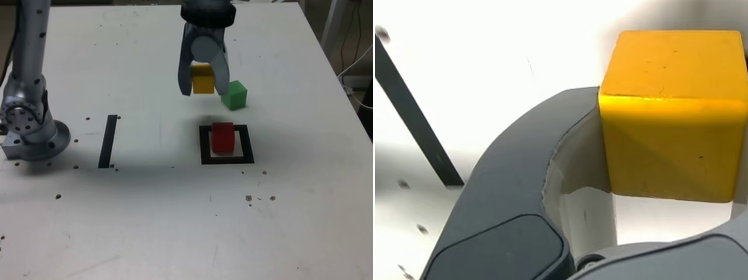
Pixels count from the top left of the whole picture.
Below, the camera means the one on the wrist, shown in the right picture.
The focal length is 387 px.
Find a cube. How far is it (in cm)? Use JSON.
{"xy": [677, 111], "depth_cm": 10.4}
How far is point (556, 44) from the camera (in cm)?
22.2
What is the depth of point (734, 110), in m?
0.100
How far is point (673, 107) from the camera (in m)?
0.103
